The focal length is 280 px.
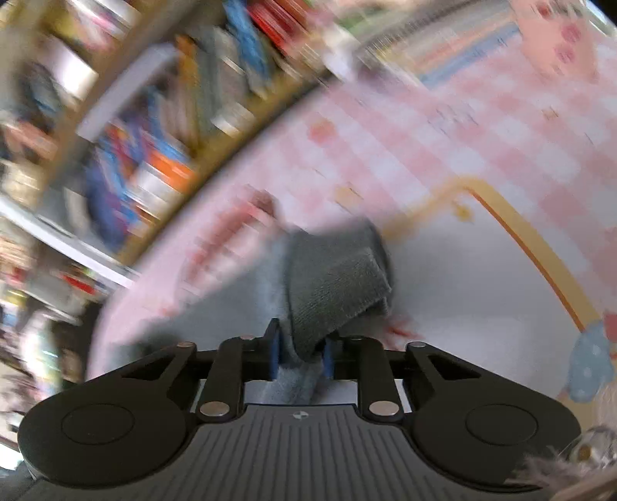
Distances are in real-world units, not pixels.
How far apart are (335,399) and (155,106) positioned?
22.12 inches

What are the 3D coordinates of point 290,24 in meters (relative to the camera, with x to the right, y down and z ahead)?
(-0.015, -0.435, 0.410)

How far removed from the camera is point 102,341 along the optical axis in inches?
24.14

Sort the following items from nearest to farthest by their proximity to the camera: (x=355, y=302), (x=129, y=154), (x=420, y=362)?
(x=420, y=362) < (x=355, y=302) < (x=129, y=154)

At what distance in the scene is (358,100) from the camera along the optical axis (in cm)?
32.8

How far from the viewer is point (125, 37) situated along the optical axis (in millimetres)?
298

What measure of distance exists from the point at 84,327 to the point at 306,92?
0.827 metres

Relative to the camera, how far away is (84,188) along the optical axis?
1.691 feet

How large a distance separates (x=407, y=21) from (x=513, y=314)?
0.300 metres

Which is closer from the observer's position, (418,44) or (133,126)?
(418,44)

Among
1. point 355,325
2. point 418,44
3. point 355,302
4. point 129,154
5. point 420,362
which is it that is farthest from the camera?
point 129,154

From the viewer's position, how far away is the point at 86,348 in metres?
0.616

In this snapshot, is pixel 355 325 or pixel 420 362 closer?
pixel 420 362

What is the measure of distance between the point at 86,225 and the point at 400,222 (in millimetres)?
708

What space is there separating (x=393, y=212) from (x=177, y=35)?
54.1 centimetres

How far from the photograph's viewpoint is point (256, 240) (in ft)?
1.044

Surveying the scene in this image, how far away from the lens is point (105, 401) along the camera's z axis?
1.96 inches

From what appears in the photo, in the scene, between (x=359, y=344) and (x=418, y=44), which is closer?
(x=359, y=344)

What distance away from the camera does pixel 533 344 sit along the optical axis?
4.13 inches

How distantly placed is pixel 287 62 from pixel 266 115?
0.123m

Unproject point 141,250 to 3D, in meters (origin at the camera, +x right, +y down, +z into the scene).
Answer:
(-0.388, -0.015, 0.640)

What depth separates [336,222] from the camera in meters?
0.246

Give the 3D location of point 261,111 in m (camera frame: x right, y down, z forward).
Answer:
(-0.063, -0.248, 0.448)
